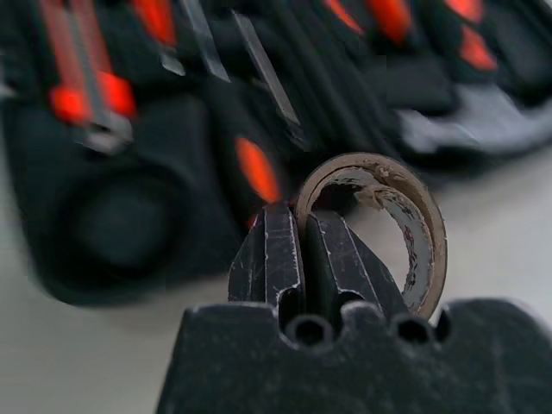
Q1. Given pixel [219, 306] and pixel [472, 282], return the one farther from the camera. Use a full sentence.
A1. Comparing how far pixel [219, 306] and pixel [472, 282] are from the camera, the farther is pixel [472, 282].

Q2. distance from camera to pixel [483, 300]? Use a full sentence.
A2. Pixel [483, 300] appears at a camera distance of 6 centimetres.

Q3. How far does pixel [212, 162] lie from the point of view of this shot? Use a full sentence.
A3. The depth of pixel [212, 162] is 15 centimetres.

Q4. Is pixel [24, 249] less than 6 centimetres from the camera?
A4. No.

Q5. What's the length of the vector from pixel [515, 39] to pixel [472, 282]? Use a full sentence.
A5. Pixel [515, 39] and pixel [472, 282] are 14 centimetres apart.

